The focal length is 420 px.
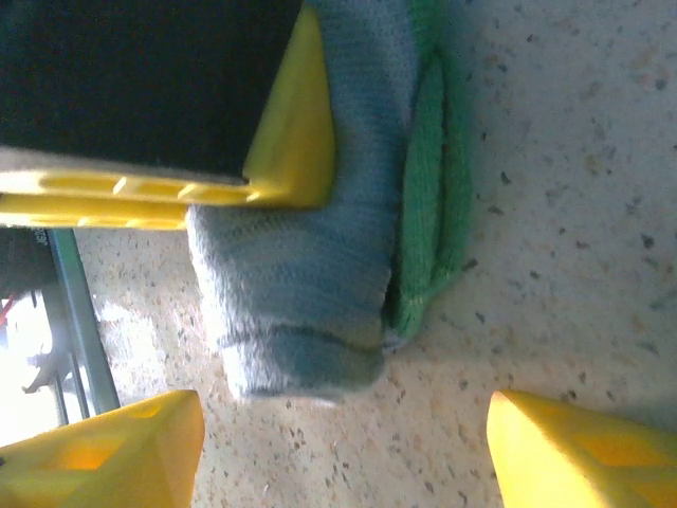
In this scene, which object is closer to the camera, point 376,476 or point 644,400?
point 644,400

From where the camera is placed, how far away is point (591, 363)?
0.277 ft

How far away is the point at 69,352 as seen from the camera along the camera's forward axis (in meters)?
0.251

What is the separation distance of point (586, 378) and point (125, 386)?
204 mm

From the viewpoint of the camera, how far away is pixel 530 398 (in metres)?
0.084

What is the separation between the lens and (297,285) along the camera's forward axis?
0.293ft

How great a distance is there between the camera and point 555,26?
3.60 inches

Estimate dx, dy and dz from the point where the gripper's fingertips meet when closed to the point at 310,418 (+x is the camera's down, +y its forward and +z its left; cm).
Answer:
(1.6, 3.8, 1.1)

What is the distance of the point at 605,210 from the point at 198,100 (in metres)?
0.080

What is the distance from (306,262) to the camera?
9.0 centimetres

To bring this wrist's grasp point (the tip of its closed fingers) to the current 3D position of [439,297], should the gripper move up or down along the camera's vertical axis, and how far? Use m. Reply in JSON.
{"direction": "up", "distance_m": 0.024}

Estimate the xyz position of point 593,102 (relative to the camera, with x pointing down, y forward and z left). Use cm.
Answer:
(-3.3, 8.6, -5.3)

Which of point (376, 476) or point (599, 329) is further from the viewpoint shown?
point (376, 476)

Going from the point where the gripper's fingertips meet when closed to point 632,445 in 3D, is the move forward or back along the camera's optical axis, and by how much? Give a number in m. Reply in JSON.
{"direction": "back", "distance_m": 0.024}

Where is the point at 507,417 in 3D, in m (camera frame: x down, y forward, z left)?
(0.032, 0.084, -0.034)

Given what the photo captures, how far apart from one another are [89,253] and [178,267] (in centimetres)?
9.6

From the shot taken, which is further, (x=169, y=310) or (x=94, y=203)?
(x=169, y=310)

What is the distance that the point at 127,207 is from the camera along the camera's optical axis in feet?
0.305

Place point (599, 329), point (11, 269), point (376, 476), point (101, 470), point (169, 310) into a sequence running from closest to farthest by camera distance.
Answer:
point (101, 470)
point (599, 329)
point (376, 476)
point (169, 310)
point (11, 269)

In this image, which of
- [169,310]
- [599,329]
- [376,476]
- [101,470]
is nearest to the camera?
[101,470]

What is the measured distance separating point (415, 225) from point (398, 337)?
30mm

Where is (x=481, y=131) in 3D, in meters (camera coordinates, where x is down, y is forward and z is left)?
(-0.031, 0.101, -0.035)

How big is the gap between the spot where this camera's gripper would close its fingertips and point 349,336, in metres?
0.017

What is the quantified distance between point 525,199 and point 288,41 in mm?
61

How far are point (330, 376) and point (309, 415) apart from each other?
4.6 cm

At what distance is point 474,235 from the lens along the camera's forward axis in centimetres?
10.1

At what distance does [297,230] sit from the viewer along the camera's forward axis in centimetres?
9.0
